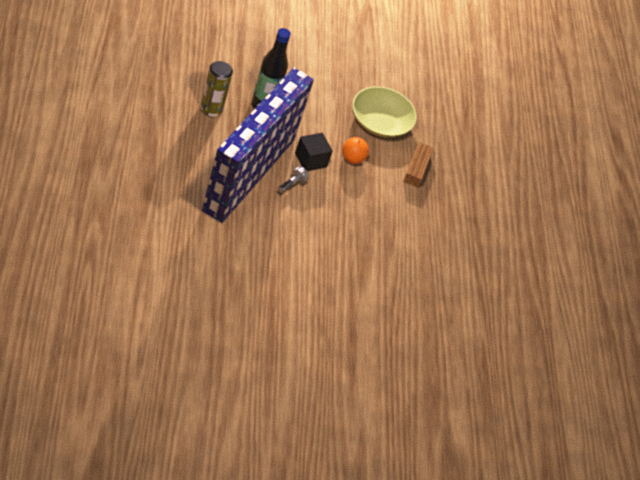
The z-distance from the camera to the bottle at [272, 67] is 285 cm.
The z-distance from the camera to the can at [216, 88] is 284 cm.
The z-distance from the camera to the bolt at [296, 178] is 283 cm.
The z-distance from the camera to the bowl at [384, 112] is 305 cm.
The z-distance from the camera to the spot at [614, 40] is 343 cm.
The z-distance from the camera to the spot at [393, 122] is 303 cm.
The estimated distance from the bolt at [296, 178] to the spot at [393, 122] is 34 cm.
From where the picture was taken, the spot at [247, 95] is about 298 cm away.
